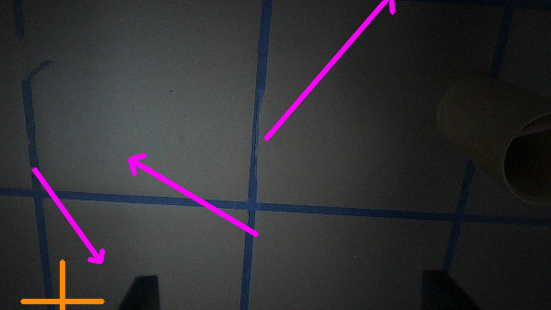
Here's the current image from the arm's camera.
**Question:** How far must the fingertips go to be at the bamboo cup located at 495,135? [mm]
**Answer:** I estimate 262 millimetres.

